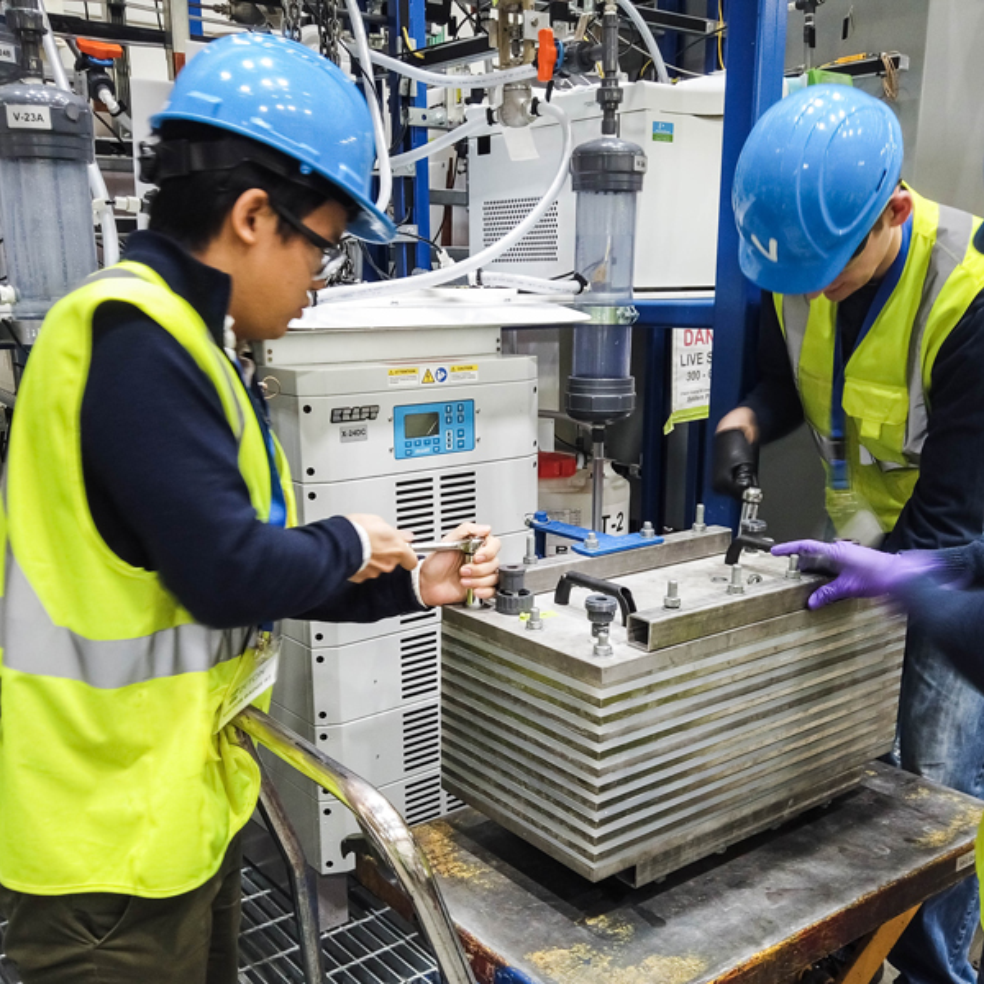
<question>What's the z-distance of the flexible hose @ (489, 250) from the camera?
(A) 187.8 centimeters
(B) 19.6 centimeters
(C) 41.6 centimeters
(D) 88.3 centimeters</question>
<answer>A</answer>
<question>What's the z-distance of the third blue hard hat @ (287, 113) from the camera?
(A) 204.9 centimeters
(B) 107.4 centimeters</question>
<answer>B</answer>
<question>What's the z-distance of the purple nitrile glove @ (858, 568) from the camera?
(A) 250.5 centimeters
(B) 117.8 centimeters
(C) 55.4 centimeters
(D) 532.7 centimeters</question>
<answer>B</answer>
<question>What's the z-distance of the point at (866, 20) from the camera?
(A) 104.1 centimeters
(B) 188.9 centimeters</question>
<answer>B</answer>
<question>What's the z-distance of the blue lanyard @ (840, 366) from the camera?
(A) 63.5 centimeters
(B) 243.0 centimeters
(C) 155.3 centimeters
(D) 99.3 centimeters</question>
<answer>C</answer>
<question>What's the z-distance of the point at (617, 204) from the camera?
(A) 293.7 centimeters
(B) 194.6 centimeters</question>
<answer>B</answer>
